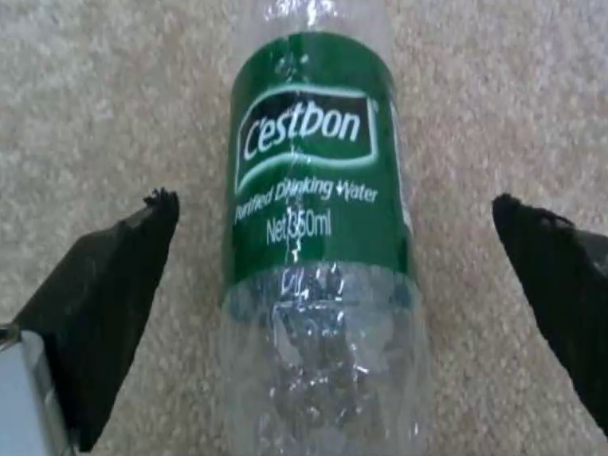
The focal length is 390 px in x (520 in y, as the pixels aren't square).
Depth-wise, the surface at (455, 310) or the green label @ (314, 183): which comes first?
The green label @ (314, 183)

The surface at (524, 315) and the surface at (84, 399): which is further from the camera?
The surface at (524, 315)

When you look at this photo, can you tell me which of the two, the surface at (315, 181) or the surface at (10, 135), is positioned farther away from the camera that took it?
The surface at (10, 135)

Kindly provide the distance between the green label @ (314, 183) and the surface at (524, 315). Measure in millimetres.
~107 millimeters

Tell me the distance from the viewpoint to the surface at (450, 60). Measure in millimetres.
~181 millimeters

